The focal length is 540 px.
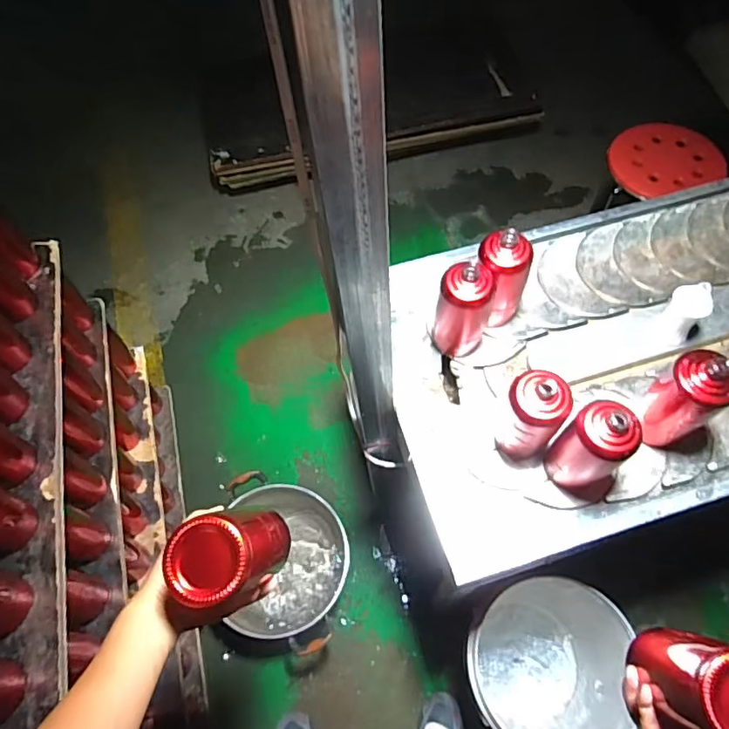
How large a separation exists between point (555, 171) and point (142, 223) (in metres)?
1.631

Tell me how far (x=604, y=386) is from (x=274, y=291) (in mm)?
1277

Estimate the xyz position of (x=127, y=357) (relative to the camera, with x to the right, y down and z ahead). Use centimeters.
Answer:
(-59.4, -1.9, 135.2)

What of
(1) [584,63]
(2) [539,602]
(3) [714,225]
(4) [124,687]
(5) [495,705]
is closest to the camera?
(4) [124,687]

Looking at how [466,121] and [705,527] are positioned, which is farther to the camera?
[466,121]

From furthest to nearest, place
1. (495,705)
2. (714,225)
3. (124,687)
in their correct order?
(495,705) → (714,225) → (124,687)

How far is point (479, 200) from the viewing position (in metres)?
2.160

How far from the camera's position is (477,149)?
2092 millimetres

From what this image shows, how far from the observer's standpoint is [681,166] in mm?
1485

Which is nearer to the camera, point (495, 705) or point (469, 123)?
point (495, 705)

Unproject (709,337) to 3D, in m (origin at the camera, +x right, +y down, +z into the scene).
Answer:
(0.581, -0.045, 0.907)

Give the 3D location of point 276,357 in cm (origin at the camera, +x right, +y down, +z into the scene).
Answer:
(-27.8, -2.1, 170.7)

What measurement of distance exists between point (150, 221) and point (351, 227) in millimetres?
1976

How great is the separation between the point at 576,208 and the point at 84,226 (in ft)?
6.045

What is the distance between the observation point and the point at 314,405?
1.643 meters

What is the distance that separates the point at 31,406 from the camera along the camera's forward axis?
860 mm

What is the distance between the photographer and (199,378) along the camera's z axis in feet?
5.881

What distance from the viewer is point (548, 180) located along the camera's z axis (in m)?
2.045

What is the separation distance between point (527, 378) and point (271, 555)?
384 millimetres

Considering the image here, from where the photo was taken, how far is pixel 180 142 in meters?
2.202

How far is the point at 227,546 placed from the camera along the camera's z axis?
0.468 m

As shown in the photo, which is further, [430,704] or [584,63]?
[584,63]

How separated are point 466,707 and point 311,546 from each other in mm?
507
